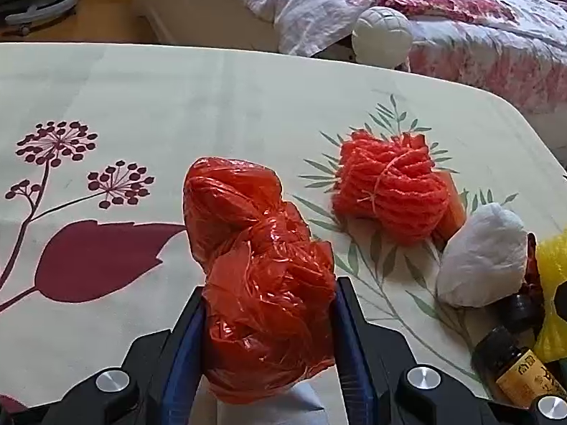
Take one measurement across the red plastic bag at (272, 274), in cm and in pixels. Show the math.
Real span ≈ 3.2 cm
Endpoints: (205, 284), (333, 266)
Span in pixels = sqrt((333 - 205)^2 + (284 - 266)^2) = 129 px
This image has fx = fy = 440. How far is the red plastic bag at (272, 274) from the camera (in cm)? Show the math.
Depth = focal length * real span / span in pixels = 440 * 3.2 / 129 = 10.9 cm
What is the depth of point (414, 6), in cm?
69.0
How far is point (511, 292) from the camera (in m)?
0.197
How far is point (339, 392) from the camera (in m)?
0.174
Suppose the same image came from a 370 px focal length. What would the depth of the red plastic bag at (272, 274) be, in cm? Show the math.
Depth = focal length * real span / span in pixels = 370 * 3.2 / 129 = 9.2 cm
